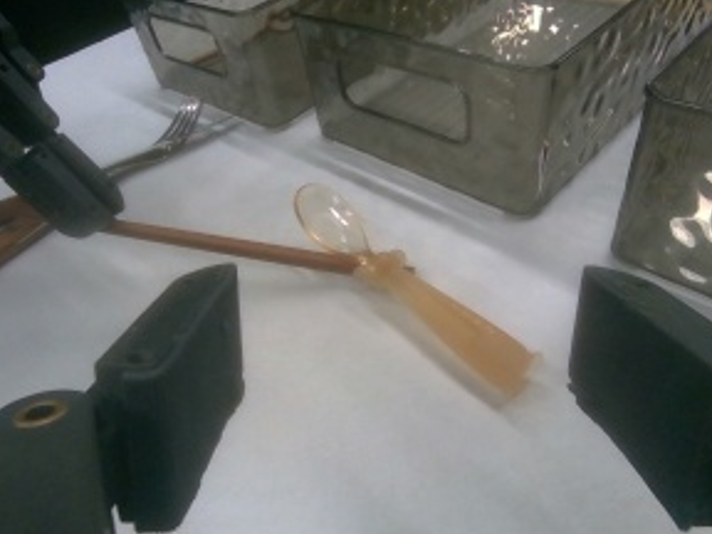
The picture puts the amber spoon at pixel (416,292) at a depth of 0.23 meters.
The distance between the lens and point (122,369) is 0.07 meters.
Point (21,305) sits 0.27 meters from the camera.
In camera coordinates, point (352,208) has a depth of 0.28 meters.
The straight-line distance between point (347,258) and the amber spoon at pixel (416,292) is 0.04 meters.
